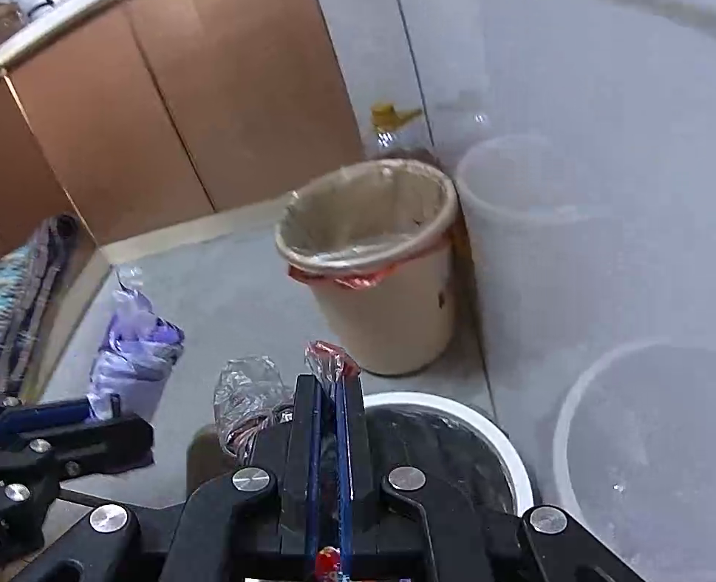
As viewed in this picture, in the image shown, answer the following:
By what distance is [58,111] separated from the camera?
98.3 centimetres

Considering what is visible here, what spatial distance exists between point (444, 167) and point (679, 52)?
68.9cm

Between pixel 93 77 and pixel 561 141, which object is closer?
pixel 561 141

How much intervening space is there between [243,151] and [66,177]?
0.57 meters

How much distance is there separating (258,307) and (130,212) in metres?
0.55

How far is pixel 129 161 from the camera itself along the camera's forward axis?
1.10m

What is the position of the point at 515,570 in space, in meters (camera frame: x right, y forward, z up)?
(0.028, 0.064, -0.048)

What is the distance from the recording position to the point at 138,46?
893 millimetres

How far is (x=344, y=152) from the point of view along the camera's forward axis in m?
1.11

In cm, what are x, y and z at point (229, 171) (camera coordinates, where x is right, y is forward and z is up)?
(-33.6, 113.9, 31.4)

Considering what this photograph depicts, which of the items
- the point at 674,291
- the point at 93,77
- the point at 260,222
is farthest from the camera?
the point at 260,222

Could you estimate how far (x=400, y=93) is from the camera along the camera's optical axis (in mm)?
829

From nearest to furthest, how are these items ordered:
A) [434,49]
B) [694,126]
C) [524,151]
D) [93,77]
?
[694,126] → [524,151] → [434,49] → [93,77]

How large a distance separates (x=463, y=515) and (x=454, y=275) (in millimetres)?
664

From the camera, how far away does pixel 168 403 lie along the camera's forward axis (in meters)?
0.86

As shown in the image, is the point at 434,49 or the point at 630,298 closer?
the point at 630,298

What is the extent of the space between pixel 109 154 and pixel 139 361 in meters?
1.17

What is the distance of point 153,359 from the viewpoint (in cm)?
15.9

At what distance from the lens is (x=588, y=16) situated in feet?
0.34

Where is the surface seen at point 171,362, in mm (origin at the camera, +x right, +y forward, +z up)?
(-72, 167, -29)

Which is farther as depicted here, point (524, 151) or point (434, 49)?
point (434, 49)

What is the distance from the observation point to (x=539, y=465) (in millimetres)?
346

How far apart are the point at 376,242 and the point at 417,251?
26.2 cm
